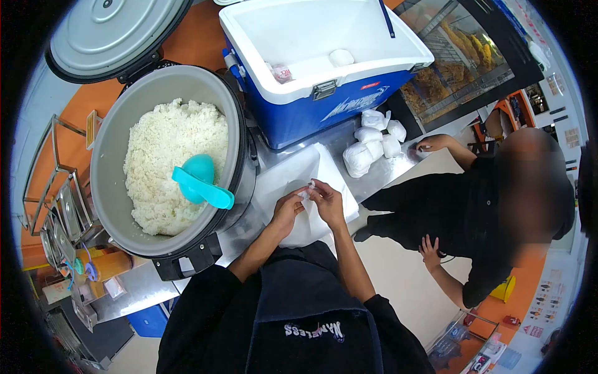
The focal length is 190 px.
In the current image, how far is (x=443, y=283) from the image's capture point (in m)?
0.532

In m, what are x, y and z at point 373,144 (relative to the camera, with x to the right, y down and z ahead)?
(0.249, -0.157, 0.626)

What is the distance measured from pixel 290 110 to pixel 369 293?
1.419 ft

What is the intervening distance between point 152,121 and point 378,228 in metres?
1.284

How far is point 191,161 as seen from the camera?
322 millimetres

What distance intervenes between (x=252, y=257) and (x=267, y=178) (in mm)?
266

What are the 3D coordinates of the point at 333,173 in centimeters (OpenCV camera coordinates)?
(10.0, -5.1, 62.3)

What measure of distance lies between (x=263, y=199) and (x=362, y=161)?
1.084ft

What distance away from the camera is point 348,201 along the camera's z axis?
625 millimetres

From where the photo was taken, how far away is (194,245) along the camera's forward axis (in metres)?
0.254

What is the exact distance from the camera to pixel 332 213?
0.455 metres

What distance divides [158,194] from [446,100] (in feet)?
2.913

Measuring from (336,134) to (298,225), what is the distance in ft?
1.220

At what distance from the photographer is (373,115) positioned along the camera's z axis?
62.2 cm

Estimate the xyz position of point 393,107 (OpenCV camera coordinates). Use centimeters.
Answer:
(37.1, -33.3, 66.9)

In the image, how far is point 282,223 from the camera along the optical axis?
1.436 feet

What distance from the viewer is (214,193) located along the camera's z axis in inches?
9.20

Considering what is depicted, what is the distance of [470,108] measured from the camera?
0.386 m
